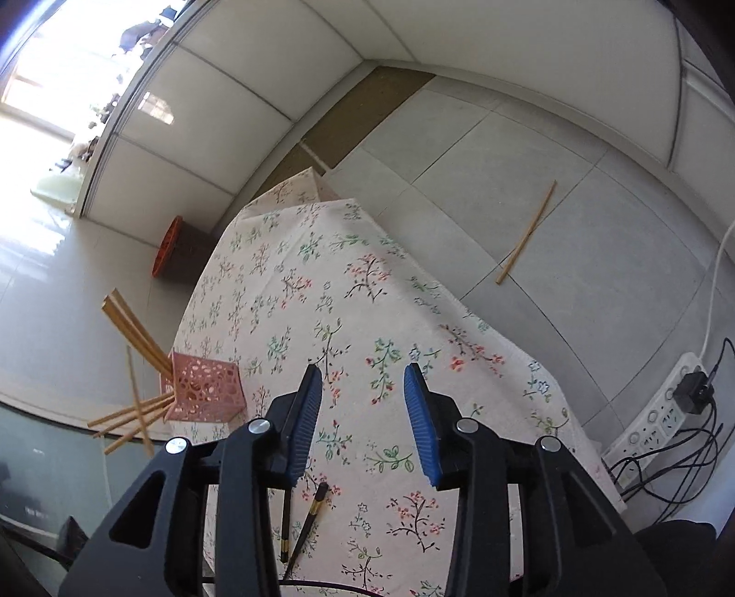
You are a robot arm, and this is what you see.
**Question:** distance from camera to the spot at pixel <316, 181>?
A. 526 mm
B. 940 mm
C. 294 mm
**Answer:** A.

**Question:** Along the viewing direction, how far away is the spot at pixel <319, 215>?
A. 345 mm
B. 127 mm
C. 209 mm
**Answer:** A.

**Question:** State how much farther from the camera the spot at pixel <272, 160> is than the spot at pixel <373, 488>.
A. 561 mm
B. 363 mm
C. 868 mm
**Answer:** C.

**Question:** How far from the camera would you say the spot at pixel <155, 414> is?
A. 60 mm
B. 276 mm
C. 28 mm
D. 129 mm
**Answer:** B.

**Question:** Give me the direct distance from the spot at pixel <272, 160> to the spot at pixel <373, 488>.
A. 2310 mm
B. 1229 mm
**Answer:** B.

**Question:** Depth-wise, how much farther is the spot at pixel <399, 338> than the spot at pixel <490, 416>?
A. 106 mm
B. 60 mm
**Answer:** B.

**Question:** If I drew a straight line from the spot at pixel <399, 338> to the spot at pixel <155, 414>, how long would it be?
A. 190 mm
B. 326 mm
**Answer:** B.

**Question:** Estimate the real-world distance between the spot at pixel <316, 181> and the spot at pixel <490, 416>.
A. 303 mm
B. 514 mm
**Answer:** B.

